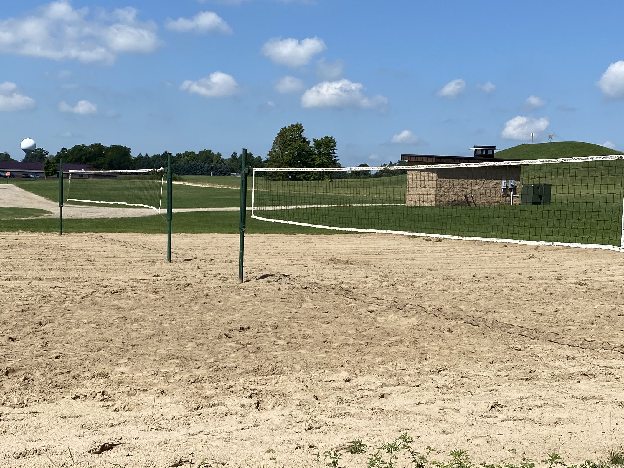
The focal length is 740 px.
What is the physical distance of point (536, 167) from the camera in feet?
203

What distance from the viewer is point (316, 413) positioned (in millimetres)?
5253

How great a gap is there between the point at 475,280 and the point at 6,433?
882 cm

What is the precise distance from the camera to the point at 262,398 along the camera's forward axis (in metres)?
5.59

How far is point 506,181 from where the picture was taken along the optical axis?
81.8ft

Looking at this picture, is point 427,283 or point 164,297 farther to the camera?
point 427,283

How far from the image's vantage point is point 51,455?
14.2ft

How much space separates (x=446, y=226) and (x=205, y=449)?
22201 mm

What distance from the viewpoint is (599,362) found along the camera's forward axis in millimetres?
6821

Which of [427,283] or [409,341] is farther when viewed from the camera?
[427,283]

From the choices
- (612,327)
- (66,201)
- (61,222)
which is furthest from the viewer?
(66,201)

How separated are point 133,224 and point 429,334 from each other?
17.8 metres

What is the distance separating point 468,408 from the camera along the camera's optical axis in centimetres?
540

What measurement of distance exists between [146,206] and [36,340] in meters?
25.0

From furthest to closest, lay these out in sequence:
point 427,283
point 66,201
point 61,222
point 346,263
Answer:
point 66,201
point 61,222
point 346,263
point 427,283

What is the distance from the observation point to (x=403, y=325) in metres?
8.23

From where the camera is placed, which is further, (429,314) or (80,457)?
(429,314)

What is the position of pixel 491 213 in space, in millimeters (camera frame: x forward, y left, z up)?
(32329, -7796, 847)

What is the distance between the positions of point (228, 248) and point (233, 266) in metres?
3.51

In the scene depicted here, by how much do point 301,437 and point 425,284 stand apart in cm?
713

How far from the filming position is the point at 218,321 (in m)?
8.14

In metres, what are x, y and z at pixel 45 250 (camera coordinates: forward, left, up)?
(15.16, 5.54, -0.36)

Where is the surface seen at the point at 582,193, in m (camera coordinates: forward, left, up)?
(46.29, -16.76, 2.48)
